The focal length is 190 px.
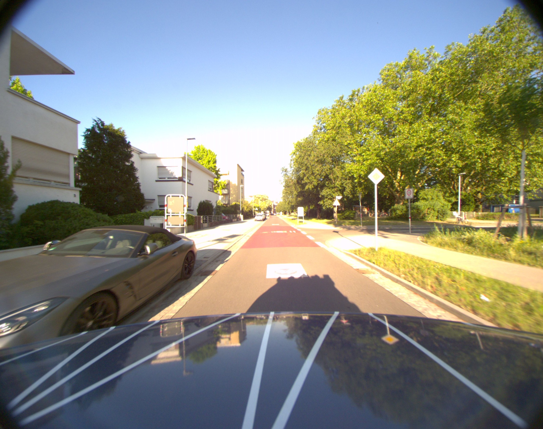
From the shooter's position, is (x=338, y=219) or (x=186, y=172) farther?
(x=338, y=219)

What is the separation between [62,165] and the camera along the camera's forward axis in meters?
8.83

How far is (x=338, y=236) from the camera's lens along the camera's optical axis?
12.0 m

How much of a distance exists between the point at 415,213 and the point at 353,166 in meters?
10.8

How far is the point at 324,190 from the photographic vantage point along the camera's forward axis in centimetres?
2421

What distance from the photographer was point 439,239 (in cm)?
827

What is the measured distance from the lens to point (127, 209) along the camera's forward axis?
550 inches

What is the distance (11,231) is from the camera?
5915 mm

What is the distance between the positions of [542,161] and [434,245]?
23.9m

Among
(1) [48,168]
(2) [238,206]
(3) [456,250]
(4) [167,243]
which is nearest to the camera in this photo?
(4) [167,243]

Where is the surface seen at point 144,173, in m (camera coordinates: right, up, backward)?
(-13.48, 4.53, -20.05)

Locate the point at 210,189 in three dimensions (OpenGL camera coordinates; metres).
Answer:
(-9.73, 4.27, -29.66)

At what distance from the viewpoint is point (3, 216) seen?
18.9 feet

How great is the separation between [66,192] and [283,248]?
1038cm

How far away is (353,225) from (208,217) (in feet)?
51.5

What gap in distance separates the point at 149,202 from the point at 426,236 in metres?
22.8

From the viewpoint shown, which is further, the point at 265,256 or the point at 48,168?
the point at 48,168

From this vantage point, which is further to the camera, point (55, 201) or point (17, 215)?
point (55, 201)

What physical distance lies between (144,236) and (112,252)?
0.99 m

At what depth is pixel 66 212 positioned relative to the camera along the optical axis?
24.1ft

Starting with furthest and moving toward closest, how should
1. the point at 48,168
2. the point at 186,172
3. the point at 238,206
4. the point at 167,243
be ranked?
the point at 238,206 > the point at 186,172 > the point at 48,168 > the point at 167,243

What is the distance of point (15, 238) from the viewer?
20.0 feet

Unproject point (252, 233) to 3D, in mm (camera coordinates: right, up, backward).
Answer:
(-1647, -1415, -15628)
